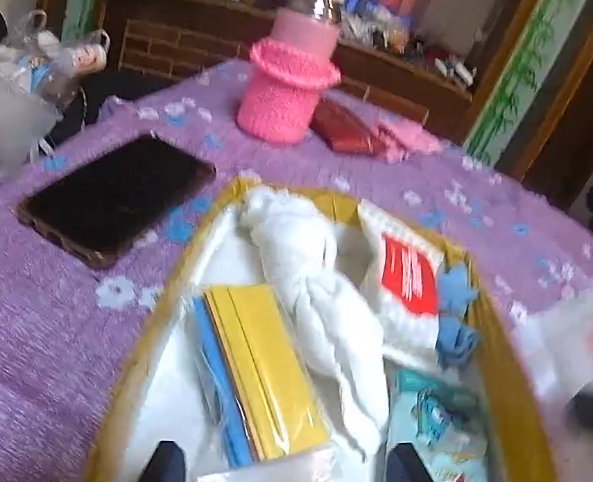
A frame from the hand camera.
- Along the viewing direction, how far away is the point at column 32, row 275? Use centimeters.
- ~20.0 cm
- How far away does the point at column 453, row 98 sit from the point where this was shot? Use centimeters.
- ~121.3 cm
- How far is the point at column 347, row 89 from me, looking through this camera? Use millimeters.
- ~1223 mm
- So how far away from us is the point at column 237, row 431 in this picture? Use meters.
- ~0.158 m
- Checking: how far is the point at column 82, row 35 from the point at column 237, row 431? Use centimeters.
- ~162.7 cm
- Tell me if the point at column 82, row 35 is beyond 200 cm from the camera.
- nope
